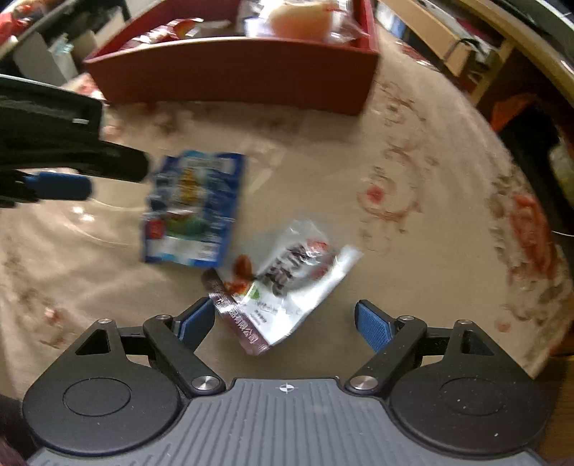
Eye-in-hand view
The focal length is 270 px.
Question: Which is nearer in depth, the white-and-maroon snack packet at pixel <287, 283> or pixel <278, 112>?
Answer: The white-and-maroon snack packet at pixel <287, 283>.

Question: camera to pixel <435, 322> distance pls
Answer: Approximately 156 mm.

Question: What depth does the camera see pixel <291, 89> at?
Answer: Its depth is about 193 mm.

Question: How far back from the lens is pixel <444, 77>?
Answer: I'd say 240 mm.

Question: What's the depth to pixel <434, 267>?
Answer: The camera is 168 mm from pixel <434, 267>.

